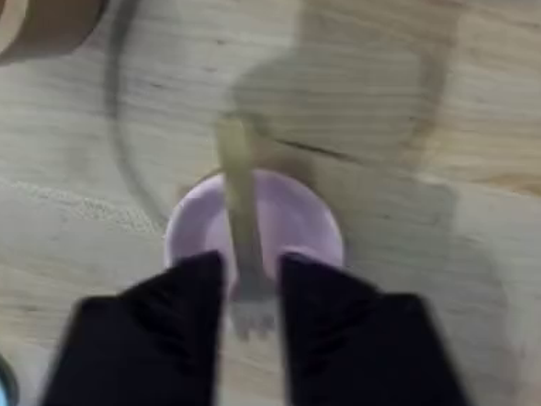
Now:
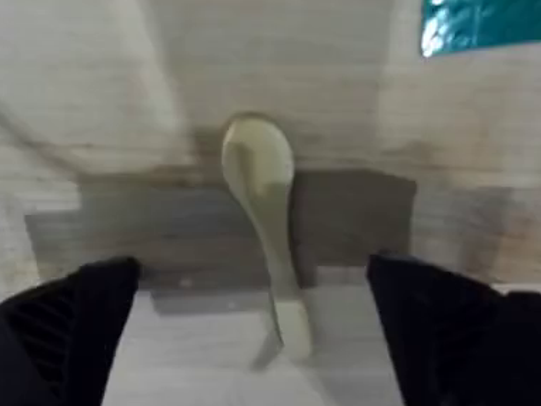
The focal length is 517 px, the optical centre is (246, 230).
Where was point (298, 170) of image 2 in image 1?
out of view
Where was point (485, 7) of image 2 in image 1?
out of view
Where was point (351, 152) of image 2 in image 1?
out of view
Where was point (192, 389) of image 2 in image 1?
[496, 318]
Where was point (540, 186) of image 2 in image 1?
out of view
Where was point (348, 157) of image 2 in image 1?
out of view
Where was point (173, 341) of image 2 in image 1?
[505, 256]
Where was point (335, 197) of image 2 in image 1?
out of view
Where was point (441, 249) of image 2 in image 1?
out of view
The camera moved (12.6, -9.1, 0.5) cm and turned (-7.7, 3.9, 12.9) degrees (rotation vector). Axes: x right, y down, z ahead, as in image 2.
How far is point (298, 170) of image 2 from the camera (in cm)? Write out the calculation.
Match in image 1: out of view, so can't triangulate
Estimated depth ≈ 18.7 cm
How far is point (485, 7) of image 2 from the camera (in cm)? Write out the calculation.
Match in image 1: out of view, so can't triangulate
Estimated depth ≈ 16.0 cm
